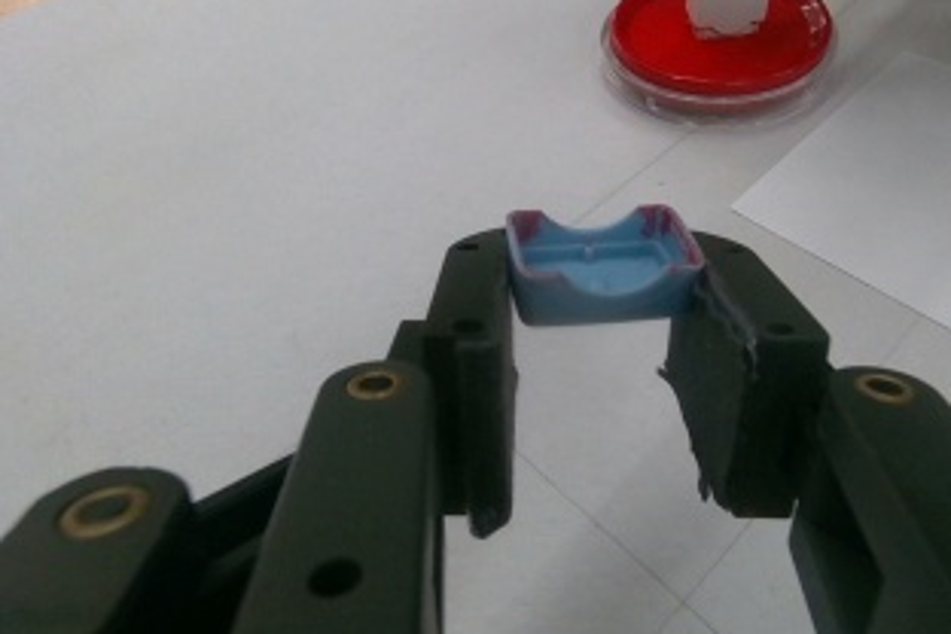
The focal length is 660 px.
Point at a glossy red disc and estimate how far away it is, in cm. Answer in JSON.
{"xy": [745, 65], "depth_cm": 21.8}
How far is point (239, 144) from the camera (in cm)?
23.5
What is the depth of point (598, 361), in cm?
17.1
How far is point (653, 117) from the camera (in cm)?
22.5
